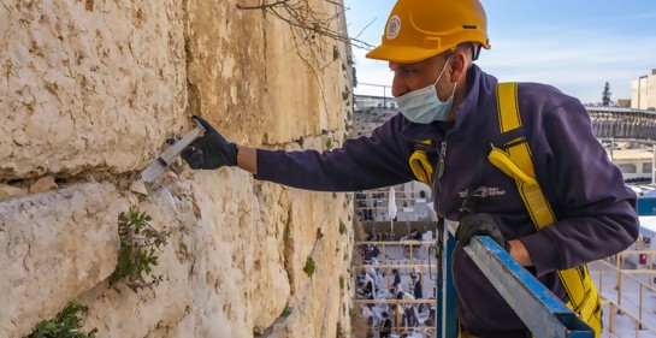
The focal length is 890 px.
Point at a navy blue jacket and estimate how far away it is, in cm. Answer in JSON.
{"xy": [466, 141], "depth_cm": 191.9}
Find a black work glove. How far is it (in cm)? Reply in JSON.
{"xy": [210, 149], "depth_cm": 190.7}
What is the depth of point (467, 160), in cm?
192.3
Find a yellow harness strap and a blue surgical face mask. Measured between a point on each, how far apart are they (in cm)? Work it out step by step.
Yellow harness strap: at (541, 206), depth ≈ 186.1 cm
Blue surgical face mask: at (425, 102), depth ≈ 198.9 cm
Gap in the image plane ≈ 32.1 cm
Depth gap = 198.9 - 186.1 = 12.8 cm
Straight-line distance = √(gap in the image plane² + depth gap²) = √(32.1² + 12.8²) = 34.6 cm
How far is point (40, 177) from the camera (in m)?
1.394
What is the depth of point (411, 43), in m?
1.985
